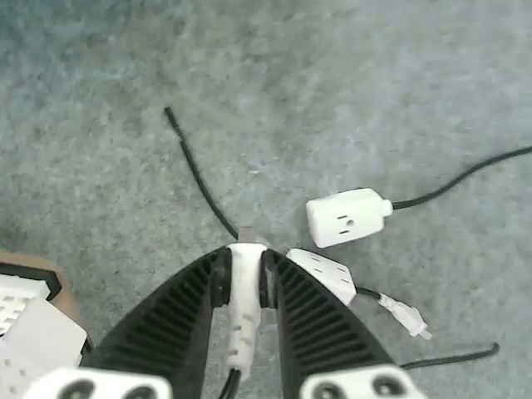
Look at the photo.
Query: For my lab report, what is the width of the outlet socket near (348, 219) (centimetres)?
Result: 3.5 cm.
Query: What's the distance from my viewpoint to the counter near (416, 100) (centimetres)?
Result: 26.0 cm.
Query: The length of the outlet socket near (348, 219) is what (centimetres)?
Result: 6.3 cm.
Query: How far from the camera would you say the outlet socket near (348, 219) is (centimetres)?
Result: 25.9 cm.
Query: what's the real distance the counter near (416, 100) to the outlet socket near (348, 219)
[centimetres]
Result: 9.4 cm.
